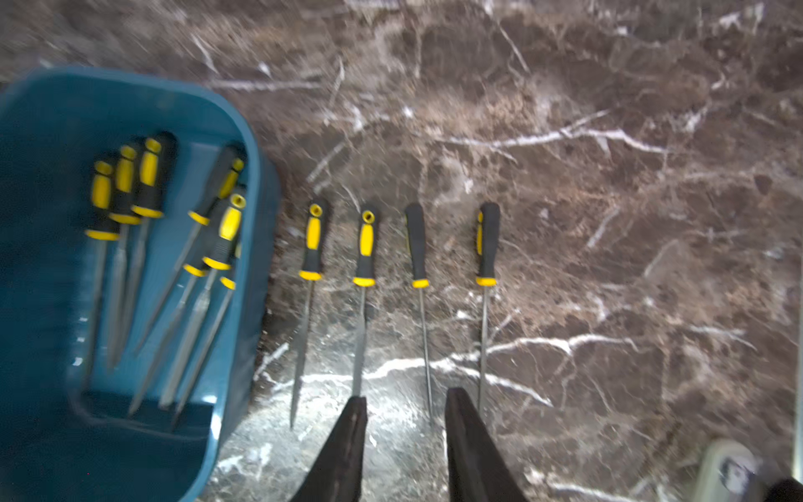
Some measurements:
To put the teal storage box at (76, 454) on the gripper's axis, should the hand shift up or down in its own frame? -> down
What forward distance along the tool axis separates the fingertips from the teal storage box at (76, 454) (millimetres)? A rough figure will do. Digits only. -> 52
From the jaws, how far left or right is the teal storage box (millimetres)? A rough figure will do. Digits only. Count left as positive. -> 227
